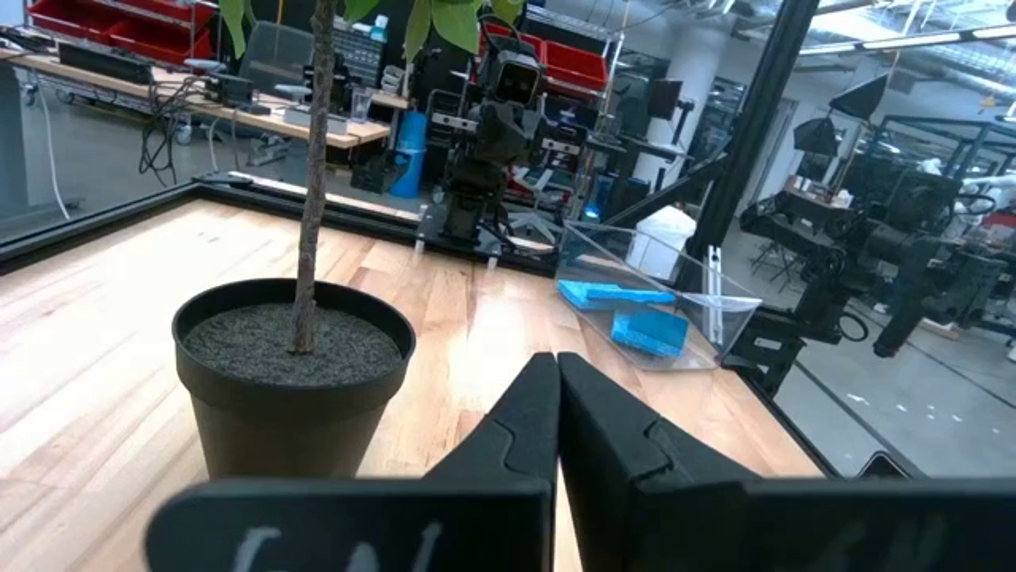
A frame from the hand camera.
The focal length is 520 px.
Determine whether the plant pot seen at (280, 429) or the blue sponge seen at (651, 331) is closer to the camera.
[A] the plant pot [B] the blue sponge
A
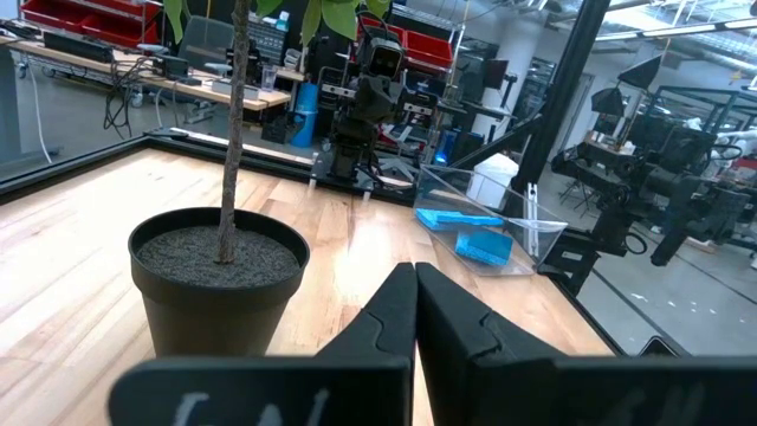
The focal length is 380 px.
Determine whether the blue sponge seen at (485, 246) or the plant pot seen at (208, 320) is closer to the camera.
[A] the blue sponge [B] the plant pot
B
